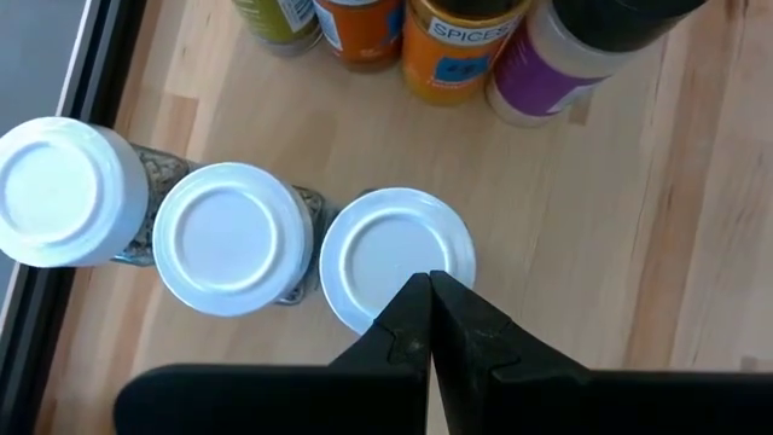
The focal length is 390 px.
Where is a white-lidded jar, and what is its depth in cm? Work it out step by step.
Position in the image: (393, 247)
Edge pixels: (320, 283), (462, 220)
Size in pixels = sqrt((462 - 320)^2 + (283 - 220)^2) = 155 px
True size ≈ 4.4 cm
Depth = focal length * true size / size in pixels = 390 * 4.4 / 155 = 11.1 cm
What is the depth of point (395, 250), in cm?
11.2
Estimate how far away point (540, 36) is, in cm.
14.6
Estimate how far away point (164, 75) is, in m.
0.269
